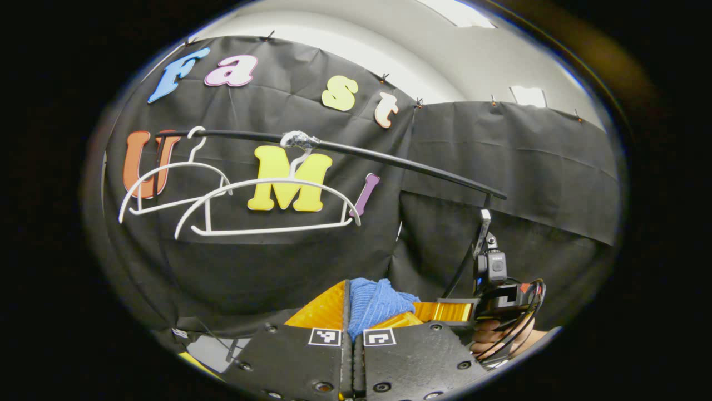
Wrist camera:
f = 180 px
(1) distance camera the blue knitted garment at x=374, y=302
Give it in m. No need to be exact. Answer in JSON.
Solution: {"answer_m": 0.09}
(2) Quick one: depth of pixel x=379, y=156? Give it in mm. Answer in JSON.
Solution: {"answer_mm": 260}
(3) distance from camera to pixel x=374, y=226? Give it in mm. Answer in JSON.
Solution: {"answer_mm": 943}
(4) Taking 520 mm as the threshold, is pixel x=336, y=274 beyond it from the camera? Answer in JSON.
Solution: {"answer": true}
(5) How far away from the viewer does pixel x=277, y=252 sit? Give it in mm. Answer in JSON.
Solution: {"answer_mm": 692}
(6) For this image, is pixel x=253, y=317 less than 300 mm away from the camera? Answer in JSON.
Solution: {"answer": false}
